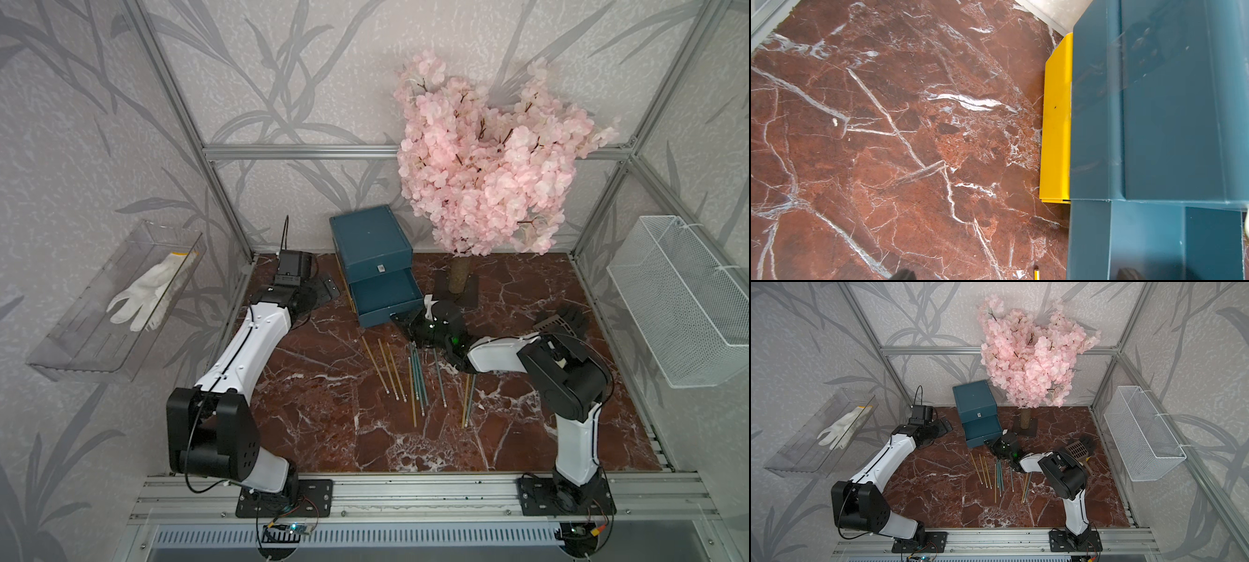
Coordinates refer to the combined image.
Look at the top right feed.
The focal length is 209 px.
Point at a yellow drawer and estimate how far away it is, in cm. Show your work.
Location: (1056, 121)
Opposite edges: (1054, 203), (1057, 47)
Apparent size = sqrt((1057 - 1054)^2 + (203 - 47)^2) = 156 px
Real size ≈ 20.2 cm
Distance from the camera = focal length * real size / apparent size = 209 * 20.2 / 156 = 27.1 cm
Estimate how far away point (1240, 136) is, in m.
0.100
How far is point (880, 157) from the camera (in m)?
0.247
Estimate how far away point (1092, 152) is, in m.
0.190
